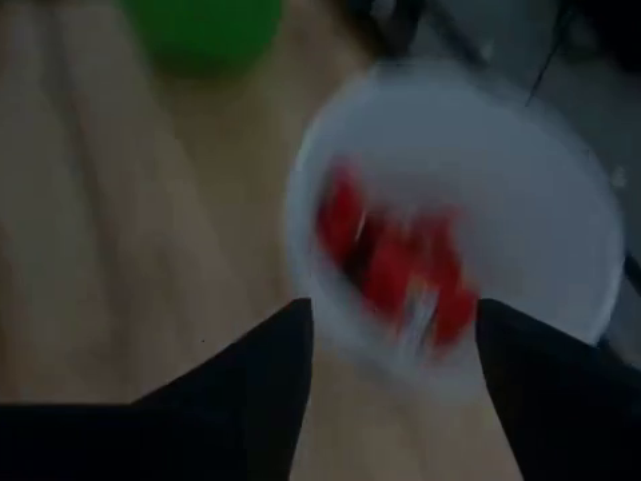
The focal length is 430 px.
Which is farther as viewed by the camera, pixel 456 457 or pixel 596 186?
pixel 456 457

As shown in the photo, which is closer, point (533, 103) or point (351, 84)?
point (351, 84)

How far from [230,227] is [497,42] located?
184.9cm

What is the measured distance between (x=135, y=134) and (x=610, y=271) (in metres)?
0.303

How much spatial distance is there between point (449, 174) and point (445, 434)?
0.492ft

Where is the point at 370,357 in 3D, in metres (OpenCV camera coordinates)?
(0.018, 0.040, 0.149)

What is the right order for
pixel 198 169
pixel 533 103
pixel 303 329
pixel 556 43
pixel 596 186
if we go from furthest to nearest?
1. pixel 556 43
2. pixel 533 103
3. pixel 198 169
4. pixel 596 186
5. pixel 303 329

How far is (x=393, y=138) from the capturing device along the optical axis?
21.6 centimetres

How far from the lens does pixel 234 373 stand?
0.068 meters

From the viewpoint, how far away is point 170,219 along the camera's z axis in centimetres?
28.8

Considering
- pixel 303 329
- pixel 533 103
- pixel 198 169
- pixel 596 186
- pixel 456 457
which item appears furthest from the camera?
pixel 533 103

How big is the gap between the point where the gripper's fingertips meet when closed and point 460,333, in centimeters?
9.1

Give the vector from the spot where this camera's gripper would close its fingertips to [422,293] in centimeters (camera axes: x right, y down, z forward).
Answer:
(2.6, 0.4, 8.2)

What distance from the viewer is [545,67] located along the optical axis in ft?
5.573

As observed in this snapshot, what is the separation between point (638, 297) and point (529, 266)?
140.5cm

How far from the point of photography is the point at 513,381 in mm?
83

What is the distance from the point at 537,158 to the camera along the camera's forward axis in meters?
0.210

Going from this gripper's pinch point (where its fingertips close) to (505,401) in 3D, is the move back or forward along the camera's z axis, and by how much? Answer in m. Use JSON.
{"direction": "back", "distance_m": 0.021}

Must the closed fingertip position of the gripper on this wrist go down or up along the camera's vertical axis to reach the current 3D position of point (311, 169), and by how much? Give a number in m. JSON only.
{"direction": "up", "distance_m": 0.049}

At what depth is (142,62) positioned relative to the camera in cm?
34.7

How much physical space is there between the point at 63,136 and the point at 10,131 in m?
0.033

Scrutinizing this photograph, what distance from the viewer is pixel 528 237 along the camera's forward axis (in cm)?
21.4

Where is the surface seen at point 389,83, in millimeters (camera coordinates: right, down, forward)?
(33, -75, 205)

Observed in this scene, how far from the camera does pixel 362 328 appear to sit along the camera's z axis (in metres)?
0.152

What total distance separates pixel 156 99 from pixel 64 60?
0.075 meters

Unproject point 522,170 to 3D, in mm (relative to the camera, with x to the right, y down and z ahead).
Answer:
(105, -36, 215)

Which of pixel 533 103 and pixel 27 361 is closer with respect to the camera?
pixel 27 361
